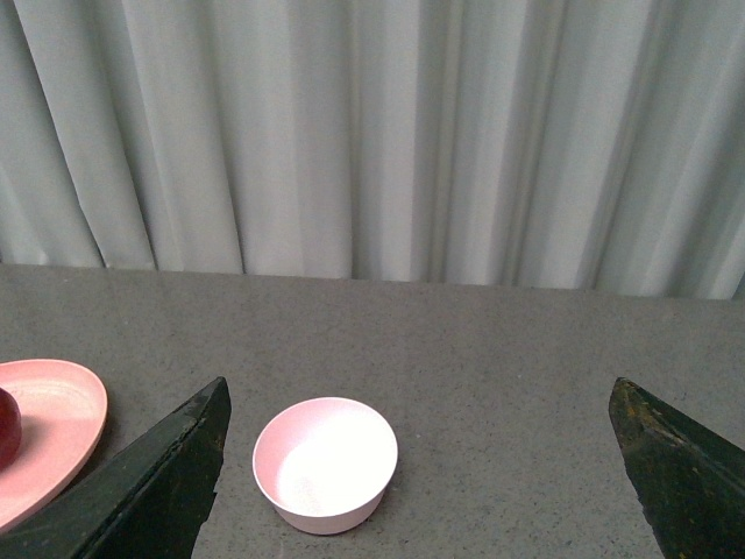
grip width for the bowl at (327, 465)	12.0 cm
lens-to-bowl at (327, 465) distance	42.8 cm
